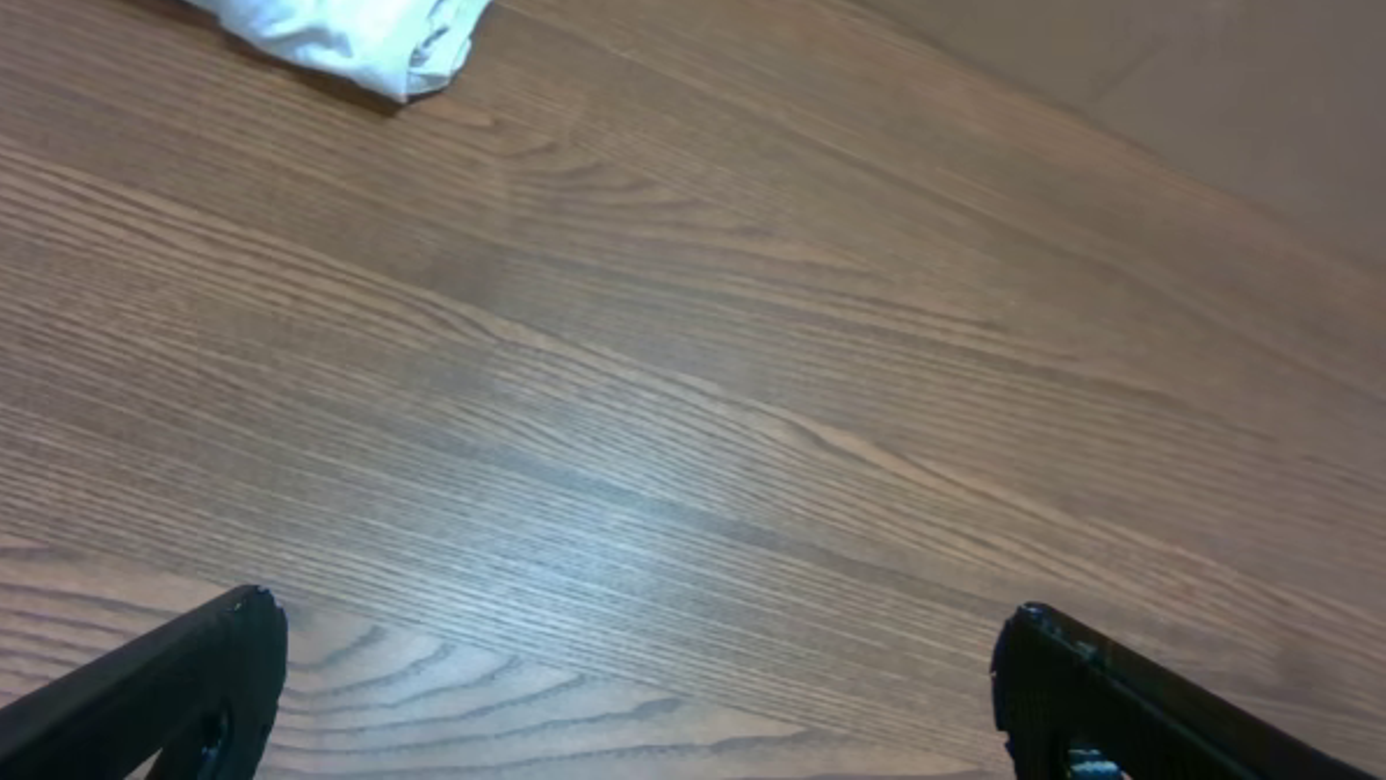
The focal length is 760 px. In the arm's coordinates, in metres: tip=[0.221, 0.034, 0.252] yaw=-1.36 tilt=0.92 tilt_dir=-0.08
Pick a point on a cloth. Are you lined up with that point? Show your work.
Cloth: pixel (361, 10)
Spot straight below the gripper: (424, 671)
Gap right in the image ~ -0.075 m
Gap up in the image ~ 0.310 m
Image right, in the arm's axes = (cos(yaw), sin(yaw)) = (cos(-1.36), sin(-1.36)) = (0.209, -0.978)
Image up, in the arm's axes = (-sin(yaw), cos(yaw)) = (0.978, 0.209)
Move = gap right * image right + gap up * image up = -0.075 * (0.209, -0.978) + 0.310 * (0.978, 0.209) = (0.288, 0.138) m
Target = tip + move = (0.221, 0.034) + (0.288, 0.138) = (0.509, 0.172) m
Length of the move = sqrt(0.288**2 + 0.138**2) = 0.319 m
Lined up (within 0.02 m)? 0.319 >= 0.02, so no
